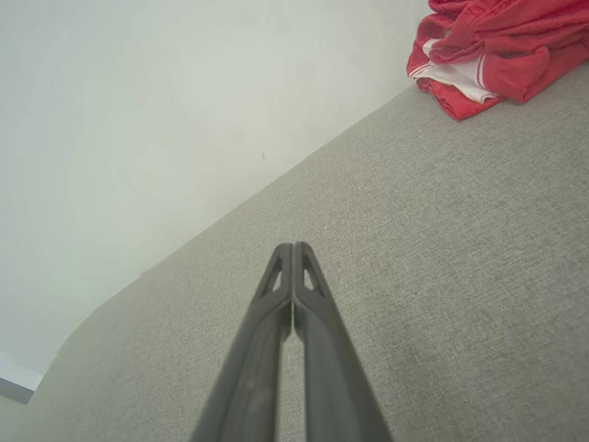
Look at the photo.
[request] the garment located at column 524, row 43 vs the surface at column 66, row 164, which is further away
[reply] The surface at column 66, row 164.
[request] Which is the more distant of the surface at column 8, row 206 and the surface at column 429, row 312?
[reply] The surface at column 8, row 206.
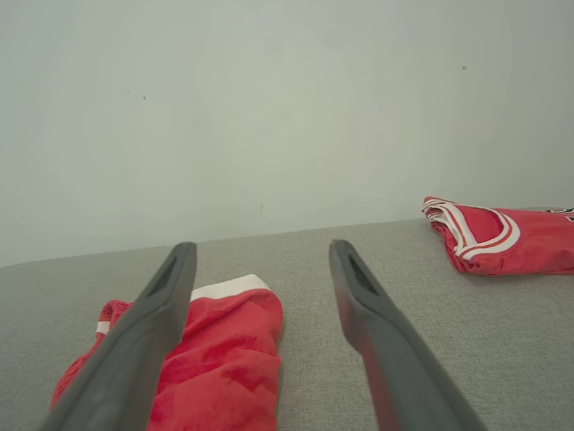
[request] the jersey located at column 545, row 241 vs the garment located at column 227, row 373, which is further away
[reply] The jersey.
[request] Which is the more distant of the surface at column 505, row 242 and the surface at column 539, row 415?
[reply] The surface at column 505, row 242.
